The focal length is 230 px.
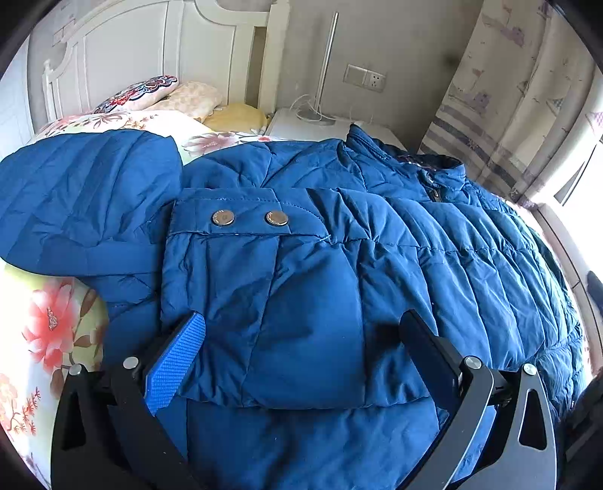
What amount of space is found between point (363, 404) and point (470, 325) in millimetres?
80

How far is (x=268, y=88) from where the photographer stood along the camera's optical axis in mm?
739

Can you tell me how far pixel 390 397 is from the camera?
90 millimetres

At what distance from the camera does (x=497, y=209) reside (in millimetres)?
256

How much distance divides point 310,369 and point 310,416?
0.96 inches

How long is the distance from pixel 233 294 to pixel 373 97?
1.002m

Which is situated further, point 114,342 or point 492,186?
point 492,186

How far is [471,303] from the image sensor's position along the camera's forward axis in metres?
0.117

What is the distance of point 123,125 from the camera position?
0.208 metres

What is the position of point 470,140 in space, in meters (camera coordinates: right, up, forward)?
(0.562, 0.365, 0.567)

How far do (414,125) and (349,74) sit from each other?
376mm

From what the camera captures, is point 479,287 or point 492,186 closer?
point 479,287

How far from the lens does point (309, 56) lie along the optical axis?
2.185ft

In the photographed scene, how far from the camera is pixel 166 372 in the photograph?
0.065 m

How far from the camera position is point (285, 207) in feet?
0.457

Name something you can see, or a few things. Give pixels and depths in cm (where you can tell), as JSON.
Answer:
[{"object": "blue jacket", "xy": [339, 271], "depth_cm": 11.8}, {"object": "headboard", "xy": [150, 56]}]

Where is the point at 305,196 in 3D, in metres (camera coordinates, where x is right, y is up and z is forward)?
(0.002, 0.035, 0.154)

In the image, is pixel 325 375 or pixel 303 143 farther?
pixel 303 143
